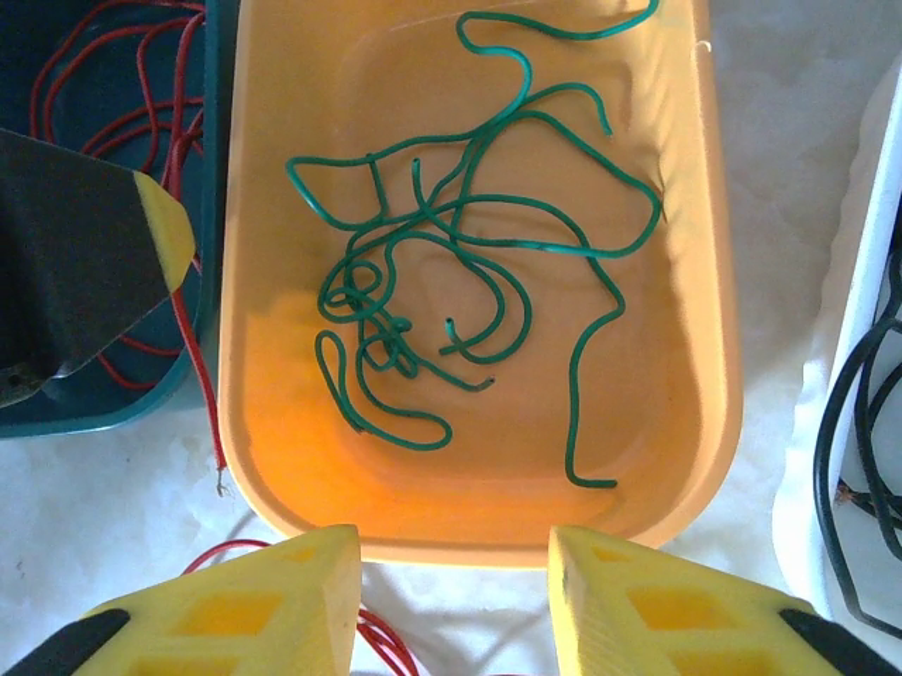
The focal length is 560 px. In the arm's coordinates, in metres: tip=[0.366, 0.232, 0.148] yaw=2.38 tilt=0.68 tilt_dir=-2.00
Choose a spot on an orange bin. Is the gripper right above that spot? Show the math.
Orange bin: at (340, 78)
Where the gripper would land: (535, 493)
Offset right in the image ≈ -0.085 m
Offset up in the image ≈ 0.190 m
Image right, in the arm's axes = (cos(yaw), sin(yaw)) = (cos(2.38), sin(2.38)) = (-0.724, 0.690)
Image up, in the arm's axes = (-sin(yaw), cos(yaw)) = (-0.690, -0.724)
Move = offset right × image right + offset up × image up = -0.085 × (-0.724, 0.690) + 0.190 × (-0.690, -0.724) = (-0.070, -0.196) m
New position = tip + move = (0.366, 0.232) + (-0.070, -0.196) = (0.296, 0.036) m
Length of the move = √((-0.070)² + (-0.196)²) = 0.208 m
Lined up (within 0.02 m)? 0.208 ≥ 0.02, so no
